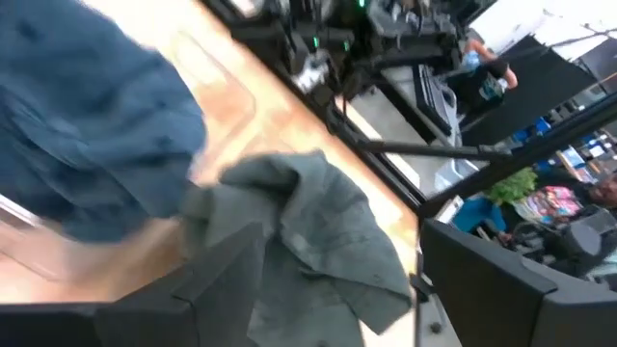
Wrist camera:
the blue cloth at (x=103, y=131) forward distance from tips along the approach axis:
0.119 metres
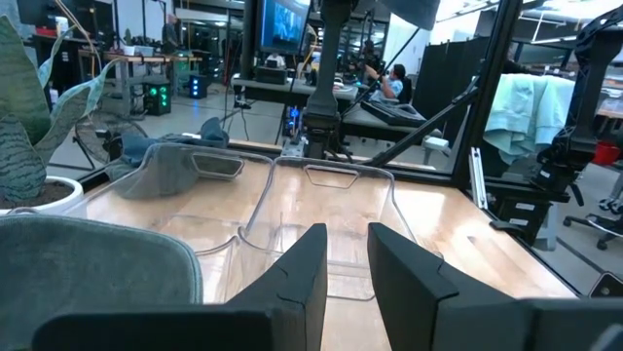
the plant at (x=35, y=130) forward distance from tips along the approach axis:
0.199 metres
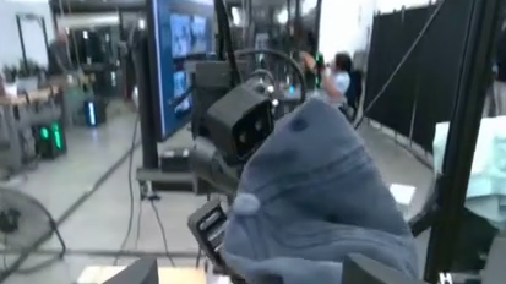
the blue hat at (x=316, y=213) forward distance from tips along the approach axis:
0.085 metres
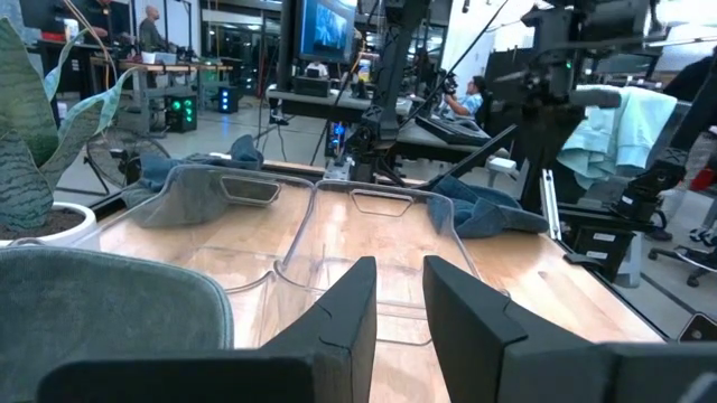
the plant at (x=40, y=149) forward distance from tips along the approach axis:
0.199 metres
